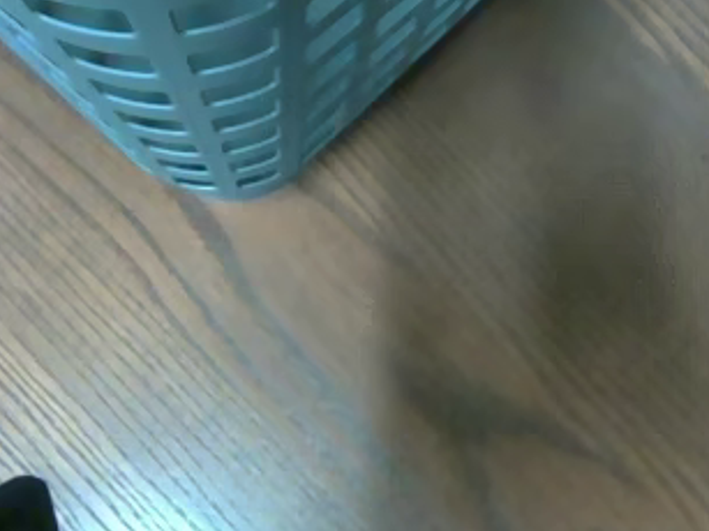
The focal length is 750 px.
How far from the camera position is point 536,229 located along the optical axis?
0.36 m

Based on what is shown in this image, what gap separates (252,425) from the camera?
32.8 centimetres

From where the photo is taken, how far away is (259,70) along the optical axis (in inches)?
8.12

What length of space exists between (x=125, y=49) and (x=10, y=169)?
0.20 meters

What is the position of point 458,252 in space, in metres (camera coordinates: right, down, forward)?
(0.050, -0.006, 0.352)

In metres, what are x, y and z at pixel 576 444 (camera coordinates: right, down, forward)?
(0.100, 0.080, 0.330)

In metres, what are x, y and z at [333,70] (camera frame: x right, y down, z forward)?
(-0.006, -0.064, 0.248)

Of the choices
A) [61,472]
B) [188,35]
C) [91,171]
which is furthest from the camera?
[91,171]

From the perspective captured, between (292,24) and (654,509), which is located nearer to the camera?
(292,24)

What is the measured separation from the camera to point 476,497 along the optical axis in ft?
1.06

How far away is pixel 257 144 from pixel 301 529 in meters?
0.16

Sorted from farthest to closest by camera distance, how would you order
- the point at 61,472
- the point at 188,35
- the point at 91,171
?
the point at 91,171
the point at 61,472
the point at 188,35

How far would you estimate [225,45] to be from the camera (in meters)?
0.18

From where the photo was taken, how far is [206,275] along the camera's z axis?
0.35m

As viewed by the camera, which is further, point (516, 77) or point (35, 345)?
point (516, 77)

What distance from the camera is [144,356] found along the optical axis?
13.19 inches

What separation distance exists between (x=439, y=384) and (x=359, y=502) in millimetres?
62

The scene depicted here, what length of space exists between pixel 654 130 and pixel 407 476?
0.21 m

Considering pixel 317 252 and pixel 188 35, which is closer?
pixel 188 35

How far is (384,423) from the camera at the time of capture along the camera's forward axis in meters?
0.33

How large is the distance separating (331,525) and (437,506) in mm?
46

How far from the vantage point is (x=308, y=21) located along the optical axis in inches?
7.87

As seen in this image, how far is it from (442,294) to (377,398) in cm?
5.6
